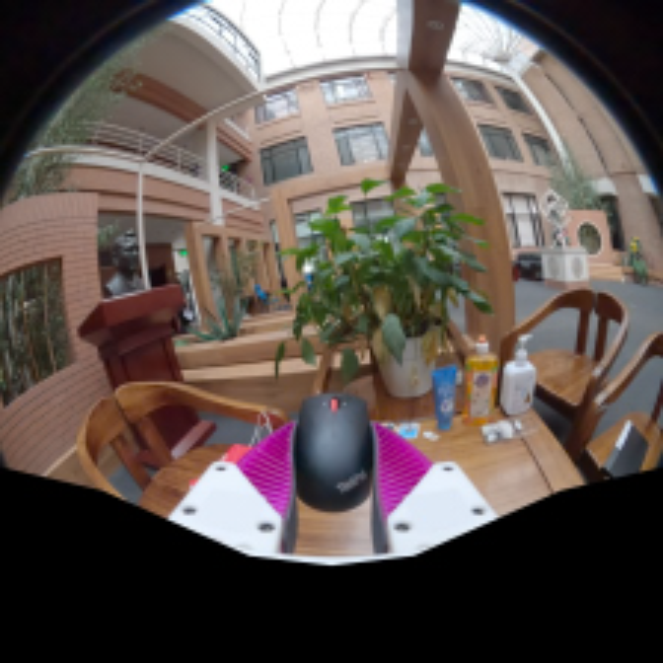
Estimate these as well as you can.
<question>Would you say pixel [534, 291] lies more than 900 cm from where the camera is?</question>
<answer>Nope</answer>
